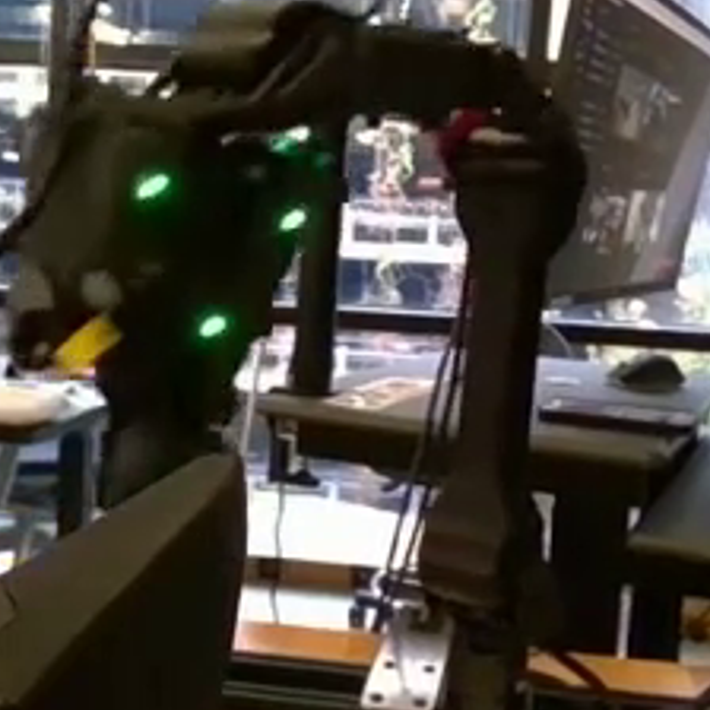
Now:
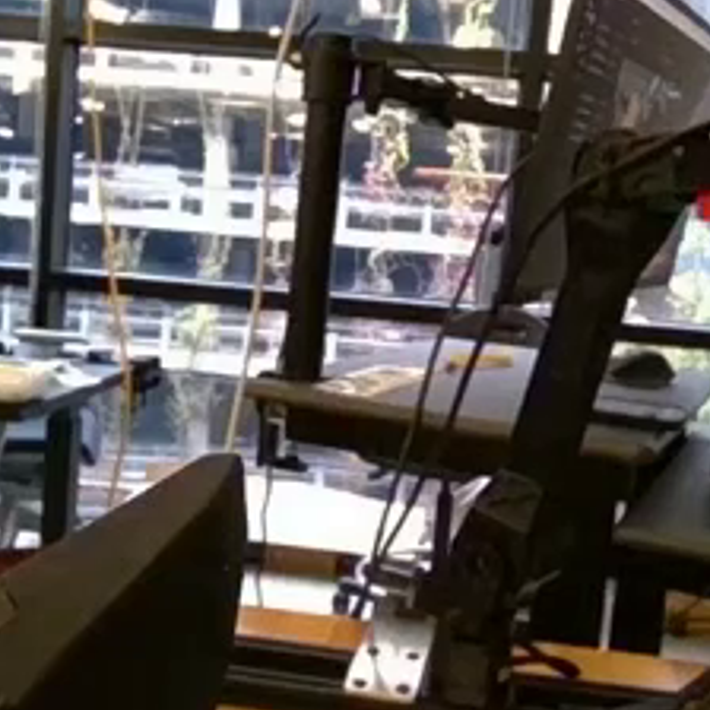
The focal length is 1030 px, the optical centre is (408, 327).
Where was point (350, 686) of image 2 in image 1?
[367, 701]
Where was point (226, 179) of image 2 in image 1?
hidden
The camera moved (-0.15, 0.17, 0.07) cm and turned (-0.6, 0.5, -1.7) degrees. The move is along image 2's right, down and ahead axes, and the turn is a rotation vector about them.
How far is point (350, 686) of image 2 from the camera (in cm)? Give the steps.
Match in image 1: (367, 701)
Lens distortion: small
With the camera's turn undone = (367, 701) rotated by (0.6, -0.5, 1.7) degrees = (347, 687)
Disparity in x = 347 - 350 = -3 px, too small to triangulate
Estimated depth ≈ 71.5 cm
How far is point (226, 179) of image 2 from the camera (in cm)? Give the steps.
Match in image 1: hidden, so can't triangulate
Estimated depth ≈ 338.5 cm
